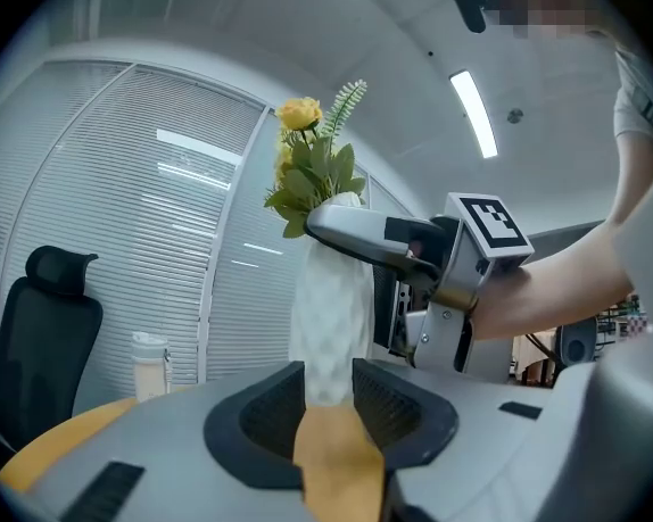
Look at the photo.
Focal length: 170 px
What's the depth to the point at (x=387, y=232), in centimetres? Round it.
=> Around 11 centimetres.
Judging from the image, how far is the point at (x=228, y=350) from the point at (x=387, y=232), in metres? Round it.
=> Around 0.79 metres.
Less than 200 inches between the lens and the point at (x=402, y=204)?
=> Yes.
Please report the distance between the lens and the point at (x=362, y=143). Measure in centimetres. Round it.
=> Around 175 centimetres.
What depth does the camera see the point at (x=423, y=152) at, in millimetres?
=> Around 2410 millimetres.
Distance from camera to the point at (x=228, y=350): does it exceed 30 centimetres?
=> Yes.
